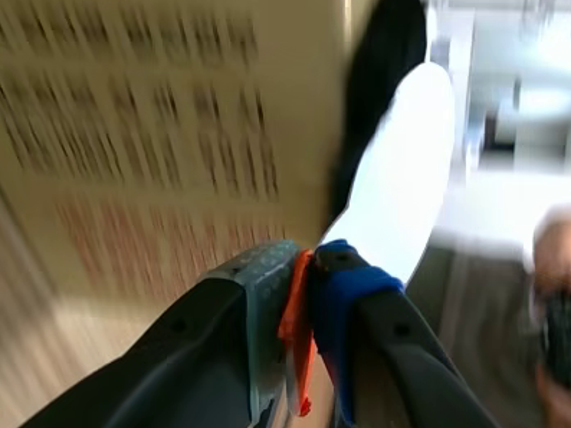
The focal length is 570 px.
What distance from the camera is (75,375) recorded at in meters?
0.220

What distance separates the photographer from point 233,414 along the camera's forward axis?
9.6cm

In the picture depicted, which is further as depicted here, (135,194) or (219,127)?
(135,194)

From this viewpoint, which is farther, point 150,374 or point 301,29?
point 301,29

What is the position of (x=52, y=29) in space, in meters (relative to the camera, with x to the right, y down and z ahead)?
(-0.050, -0.040, 0.132)

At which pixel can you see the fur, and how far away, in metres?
(380, 63), 0.133 metres

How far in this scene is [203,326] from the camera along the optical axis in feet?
0.284

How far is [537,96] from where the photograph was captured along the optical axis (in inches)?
99.94

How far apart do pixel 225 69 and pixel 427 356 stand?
7.7 centimetres

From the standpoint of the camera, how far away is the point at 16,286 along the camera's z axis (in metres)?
0.188

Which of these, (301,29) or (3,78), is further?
(3,78)

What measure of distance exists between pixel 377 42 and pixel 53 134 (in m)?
0.086

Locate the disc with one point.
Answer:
(397, 178)

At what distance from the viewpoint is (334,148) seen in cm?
13.0

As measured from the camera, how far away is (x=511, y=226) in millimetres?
2392

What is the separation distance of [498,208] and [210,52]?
2.479m

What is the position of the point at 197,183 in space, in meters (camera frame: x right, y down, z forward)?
(-0.022, -0.008, 0.149)

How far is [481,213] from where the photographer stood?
7.974ft

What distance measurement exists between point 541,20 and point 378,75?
8.738ft
